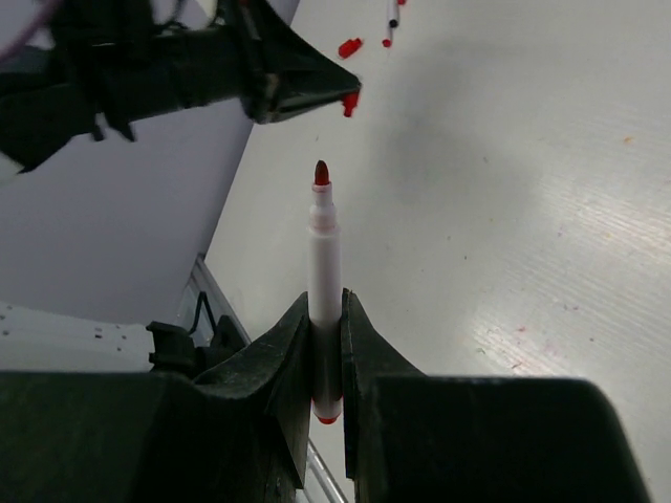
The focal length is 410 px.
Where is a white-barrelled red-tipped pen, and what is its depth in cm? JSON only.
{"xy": [325, 252], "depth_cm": 10.1}
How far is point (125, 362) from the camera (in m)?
0.477
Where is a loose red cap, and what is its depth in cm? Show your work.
Position in the image: (349, 47)
Edge pixels: (338, 55), (360, 39)
Span in pixels = √((360 − 338)² + (55 − 39)²) = 27 px
True span ≈ 3.5 cm
Depth = focal length × true span ÷ span in pixels = 410 × 3.5 ÷ 27 = 53.1 cm
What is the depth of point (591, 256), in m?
0.284
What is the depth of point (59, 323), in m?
0.449
